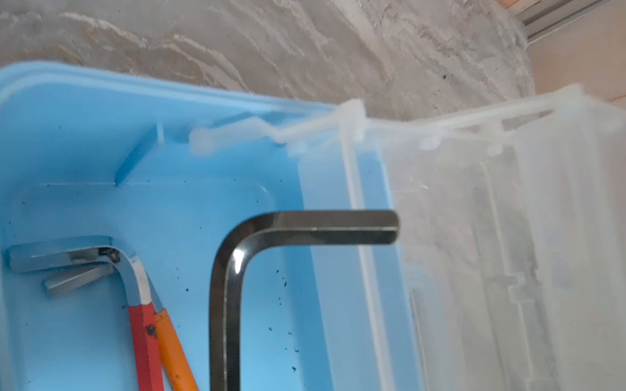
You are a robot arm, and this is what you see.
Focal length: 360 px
(1) Point [157, 144] and point [249, 43]: which of them is farther from the lens? Answer in a sentence.
Solution: Measured from the camera, the farther of point [157, 144] and point [249, 43] is point [249, 43].
(2) Tell me how far into the scene point [332, 189] sits, measured from the camera. Answer in a sentence.
Solution: The camera is separated from point [332, 189] by 4.8 inches.
(3) Depth of point [382, 202] from the viewer? Answer in a sentence.
Solution: In camera coordinates, point [382, 202] has a depth of 6.5 inches.
(4) How far away from the viewer does point [333, 34] sit? Answer in a sentence.
Solution: From the viewpoint of this photo, point [333, 34] is 11.8 inches away.
(5) How far is point [249, 43] away from point [246, 195]? Answer in a sentence.
Solution: Taking depth into account, point [249, 43] and point [246, 195] are 3.7 inches apart.
(6) depth of point [133, 132]
Answer in a sentence.
Solution: Along the camera's viewing axis, point [133, 132] is 4.7 inches out.
(7) need distance point [157, 144] to point [133, 132]
Answer in a sentence.
Solution: distance from point [157, 144] to point [133, 132] is roughly 0.4 inches
(8) Distance, point [333, 34] to point [332, 189]? Answer in a sentence.
Solution: Point [332, 189] lies at a distance from point [333, 34] of about 8.2 inches.
